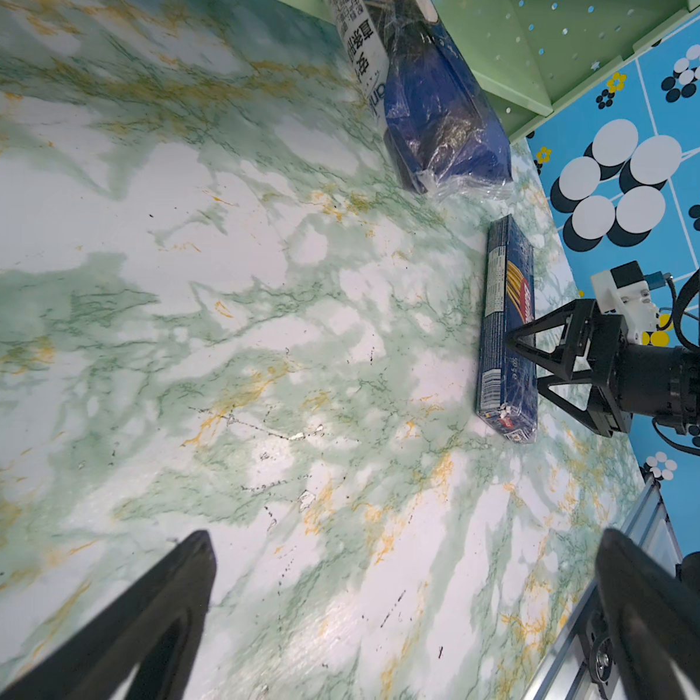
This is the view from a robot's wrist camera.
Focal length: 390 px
Tell me which way, left or right, the TCP should go for the dark blue Barilla package at pixel (505, 385). Answer: Right.
What's the left/right, up/down, in/out move that gets the jaws onto the white label at pixel (353, 23) (millimetres)? Answer: 20 mm left; 124 mm up; 156 mm forward.
Give me the range from the camera to the dark blue Barilla package at pixel (505, 385). Answer in millimetres. Answer: 382 mm.
